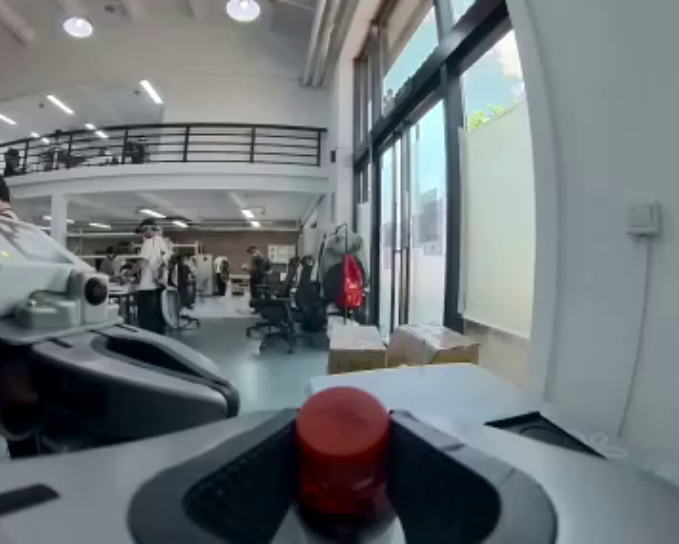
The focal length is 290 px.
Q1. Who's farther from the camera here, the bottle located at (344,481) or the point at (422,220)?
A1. the point at (422,220)

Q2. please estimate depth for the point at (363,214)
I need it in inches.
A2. about 160.4 in

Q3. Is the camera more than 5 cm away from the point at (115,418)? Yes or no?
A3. yes

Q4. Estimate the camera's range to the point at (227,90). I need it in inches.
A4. about 197.8 in

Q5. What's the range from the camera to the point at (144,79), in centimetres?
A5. about 459.7 cm

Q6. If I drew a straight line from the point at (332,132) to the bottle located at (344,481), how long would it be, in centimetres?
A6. about 532.9 cm

